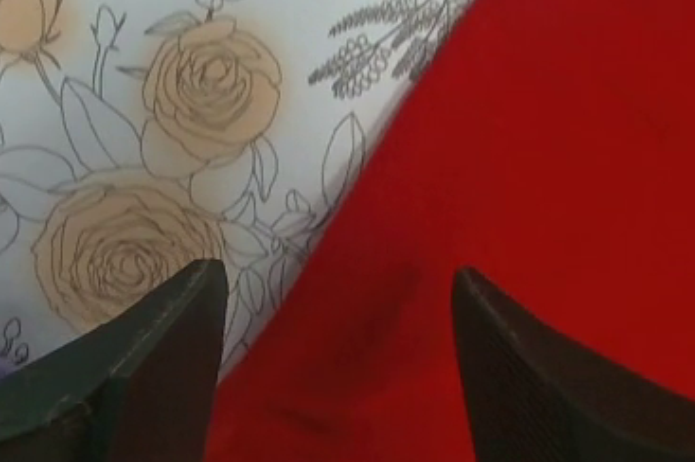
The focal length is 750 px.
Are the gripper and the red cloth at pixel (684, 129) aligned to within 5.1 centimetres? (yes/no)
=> No.
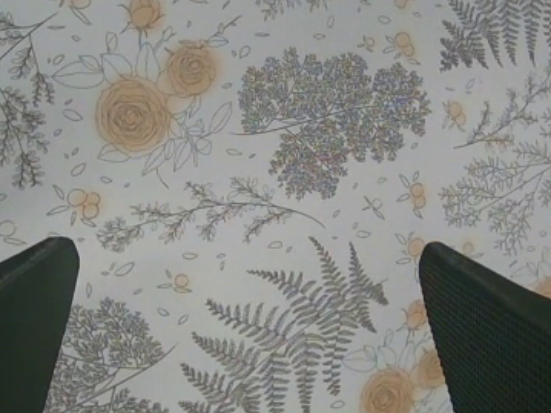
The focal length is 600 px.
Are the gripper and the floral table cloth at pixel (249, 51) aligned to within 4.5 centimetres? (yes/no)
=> No.
